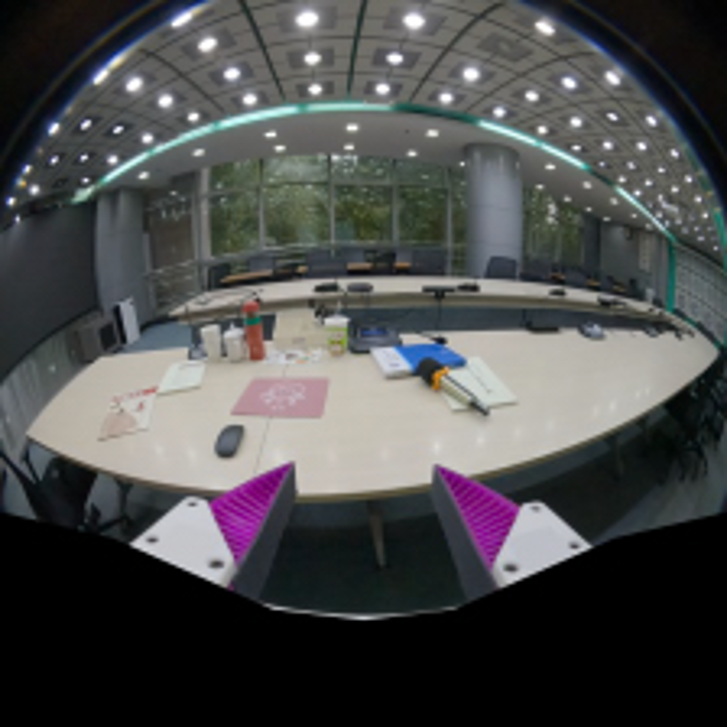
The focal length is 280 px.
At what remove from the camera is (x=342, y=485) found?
1.644 ft

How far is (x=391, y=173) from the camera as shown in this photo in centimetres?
490.2

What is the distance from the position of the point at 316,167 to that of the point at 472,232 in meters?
3.229

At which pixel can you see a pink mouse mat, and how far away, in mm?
(280, 397), 792 mm

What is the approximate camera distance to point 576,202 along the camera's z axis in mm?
5154

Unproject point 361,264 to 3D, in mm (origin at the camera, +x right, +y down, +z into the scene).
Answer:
(-31, -1473, 4100)

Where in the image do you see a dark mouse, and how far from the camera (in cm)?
(228, 439), 57.4 cm

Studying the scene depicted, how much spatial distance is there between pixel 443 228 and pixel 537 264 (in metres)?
2.555

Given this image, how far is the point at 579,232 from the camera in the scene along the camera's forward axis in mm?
5864

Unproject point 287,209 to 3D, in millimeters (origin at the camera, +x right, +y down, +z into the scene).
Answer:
(-1501, -2999, 4840)

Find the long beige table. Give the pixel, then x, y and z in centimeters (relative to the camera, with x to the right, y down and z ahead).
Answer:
[391,430], at (6.4, 15.9, 65.7)

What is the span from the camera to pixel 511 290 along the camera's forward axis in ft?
8.063

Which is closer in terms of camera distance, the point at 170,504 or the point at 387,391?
the point at 387,391

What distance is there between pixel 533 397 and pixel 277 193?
221.24 inches

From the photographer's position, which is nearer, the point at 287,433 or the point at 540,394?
the point at 287,433

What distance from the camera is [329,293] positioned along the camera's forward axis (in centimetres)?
214.4

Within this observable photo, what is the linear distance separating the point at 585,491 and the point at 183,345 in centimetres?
446.5

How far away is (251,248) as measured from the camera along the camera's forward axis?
499.1cm

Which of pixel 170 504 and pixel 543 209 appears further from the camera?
pixel 543 209

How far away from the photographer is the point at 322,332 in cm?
113.8
